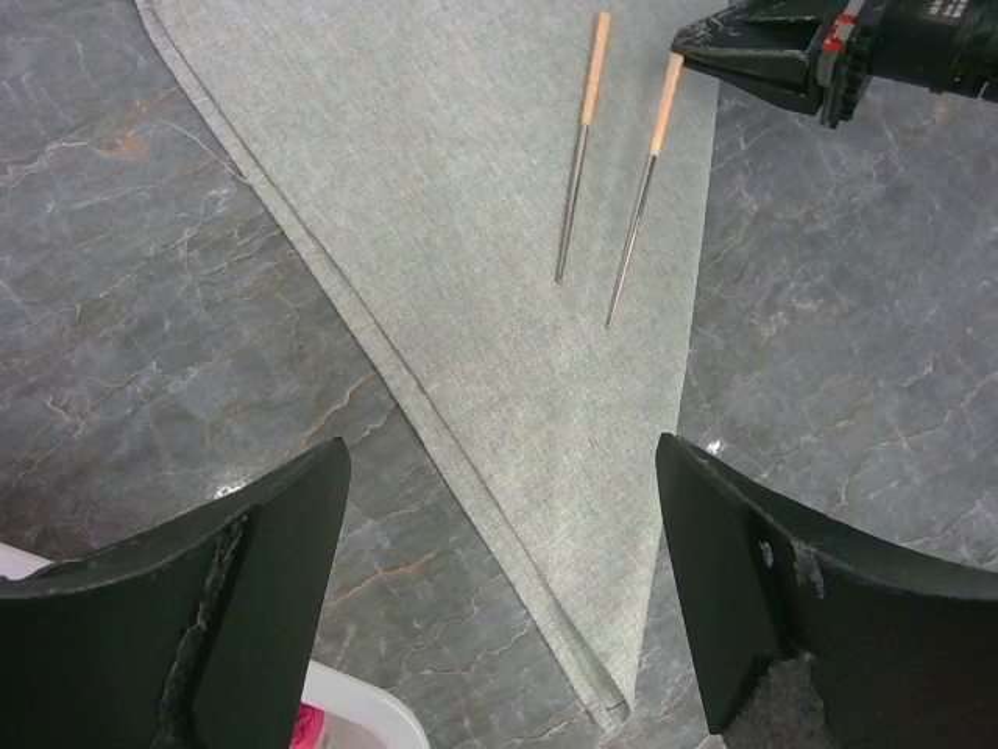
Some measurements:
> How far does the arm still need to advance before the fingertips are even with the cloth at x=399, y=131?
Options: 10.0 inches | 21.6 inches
10.0 inches
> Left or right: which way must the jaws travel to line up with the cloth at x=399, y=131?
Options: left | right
left
